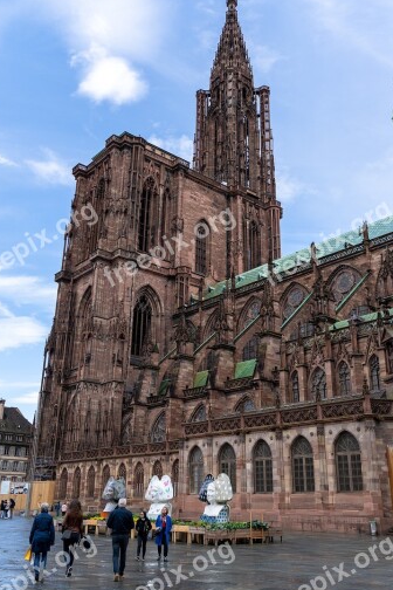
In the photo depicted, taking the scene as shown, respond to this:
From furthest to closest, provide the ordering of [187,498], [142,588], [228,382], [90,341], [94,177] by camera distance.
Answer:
[94,177] > [90,341] > [228,382] > [187,498] > [142,588]

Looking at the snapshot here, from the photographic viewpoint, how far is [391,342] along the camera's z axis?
2648 centimetres

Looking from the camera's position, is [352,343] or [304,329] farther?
[304,329]

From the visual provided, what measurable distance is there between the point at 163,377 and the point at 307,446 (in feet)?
97.6

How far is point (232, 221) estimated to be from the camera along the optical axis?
231ft

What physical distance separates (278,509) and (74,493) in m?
29.2

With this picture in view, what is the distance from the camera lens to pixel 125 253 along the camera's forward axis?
5804 centimetres

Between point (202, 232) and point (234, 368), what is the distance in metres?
27.1

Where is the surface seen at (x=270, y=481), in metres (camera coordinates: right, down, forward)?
(3.44, 8.63, 27.30)

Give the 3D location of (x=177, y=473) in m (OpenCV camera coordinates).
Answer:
(-1.31, 12.07, 39.94)

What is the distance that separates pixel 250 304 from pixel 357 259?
1167 cm

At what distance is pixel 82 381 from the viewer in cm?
5294

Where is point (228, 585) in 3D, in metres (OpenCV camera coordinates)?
(0.56, 5.05, 10.29)

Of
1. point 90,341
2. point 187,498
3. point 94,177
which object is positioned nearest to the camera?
point 187,498

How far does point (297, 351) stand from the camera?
3782 centimetres

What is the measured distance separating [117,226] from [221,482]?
140 ft

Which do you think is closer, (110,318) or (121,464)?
(121,464)

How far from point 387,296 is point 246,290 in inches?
691

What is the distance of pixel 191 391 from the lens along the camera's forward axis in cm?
4494

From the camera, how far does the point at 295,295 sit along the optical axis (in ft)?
160

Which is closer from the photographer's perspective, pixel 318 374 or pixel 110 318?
pixel 318 374

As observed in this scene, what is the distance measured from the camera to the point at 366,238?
4393 centimetres

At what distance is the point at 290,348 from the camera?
39223mm
